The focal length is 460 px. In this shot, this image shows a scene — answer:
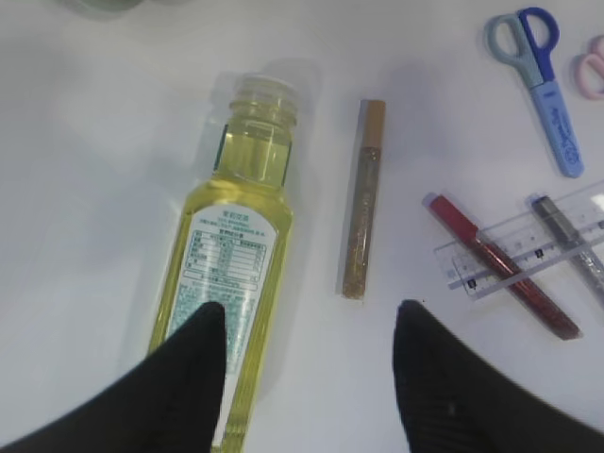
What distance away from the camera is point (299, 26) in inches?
12.23

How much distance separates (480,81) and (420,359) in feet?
0.894

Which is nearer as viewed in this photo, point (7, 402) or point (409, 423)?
point (409, 423)

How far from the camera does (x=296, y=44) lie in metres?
0.309

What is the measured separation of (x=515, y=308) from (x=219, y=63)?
10.02 inches

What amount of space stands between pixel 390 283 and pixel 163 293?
0.146 metres

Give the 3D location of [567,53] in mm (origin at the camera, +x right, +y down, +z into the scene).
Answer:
(187, -111, 330)

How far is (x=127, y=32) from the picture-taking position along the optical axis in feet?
0.977

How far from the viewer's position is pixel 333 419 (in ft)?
0.973

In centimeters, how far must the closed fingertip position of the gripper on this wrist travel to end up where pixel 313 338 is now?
18.5

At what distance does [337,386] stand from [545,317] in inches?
5.66

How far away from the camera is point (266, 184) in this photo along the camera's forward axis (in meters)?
0.254

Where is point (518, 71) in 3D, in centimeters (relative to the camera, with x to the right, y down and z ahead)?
(15.0, -9.7, 32.5)

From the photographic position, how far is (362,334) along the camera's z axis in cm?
30.2

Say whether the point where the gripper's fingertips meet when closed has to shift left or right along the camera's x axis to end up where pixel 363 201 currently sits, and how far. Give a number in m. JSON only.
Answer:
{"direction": "right", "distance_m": 0.037}

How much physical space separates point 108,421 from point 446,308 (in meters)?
0.272

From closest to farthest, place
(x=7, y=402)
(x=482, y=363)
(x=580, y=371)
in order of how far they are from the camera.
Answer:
(x=482, y=363) → (x=7, y=402) → (x=580, y=371)

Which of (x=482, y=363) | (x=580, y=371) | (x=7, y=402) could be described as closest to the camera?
(x=482, y=363)

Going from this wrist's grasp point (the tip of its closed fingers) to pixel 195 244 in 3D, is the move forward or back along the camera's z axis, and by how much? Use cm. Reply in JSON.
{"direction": "forward", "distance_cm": 11.3}

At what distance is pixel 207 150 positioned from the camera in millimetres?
298

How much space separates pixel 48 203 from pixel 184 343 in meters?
0.233

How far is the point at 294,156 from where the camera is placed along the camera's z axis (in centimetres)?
30.4

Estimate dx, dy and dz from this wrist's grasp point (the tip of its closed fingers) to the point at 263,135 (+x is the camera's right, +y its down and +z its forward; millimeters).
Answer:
(-24, -74, 138)

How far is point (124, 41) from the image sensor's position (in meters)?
0.297

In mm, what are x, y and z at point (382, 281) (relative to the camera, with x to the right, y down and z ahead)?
(53, 46, 306)

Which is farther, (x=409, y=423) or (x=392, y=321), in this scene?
(x=392, y=321)

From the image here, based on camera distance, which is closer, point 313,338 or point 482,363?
point 482,363
